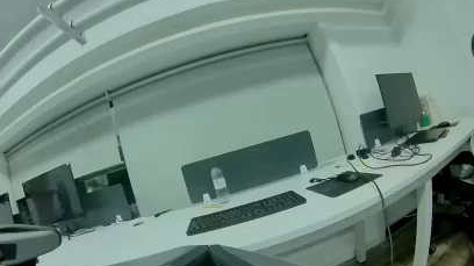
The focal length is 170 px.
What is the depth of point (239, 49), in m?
1.270
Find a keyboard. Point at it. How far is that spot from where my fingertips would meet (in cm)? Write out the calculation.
Where the fingertips would meet: pixel (203, 241), depth ≈ 10.7 cm
Keyboard: pixel (244, 211), depth ≈ 63.7 cm
Forward = object depth - fingertip depth = 63.7 - 10.7 = 53.0 cm
Right of the fingertips ≈ 12.1 cm
Down from the fingertips ≈ 14.6 cm
Straight-line distance = √(forward² + right² + down²) = √(53.0² + 12.1² + 14.6²) = 56.3 cm
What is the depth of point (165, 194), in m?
1.307
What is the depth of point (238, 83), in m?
1.291
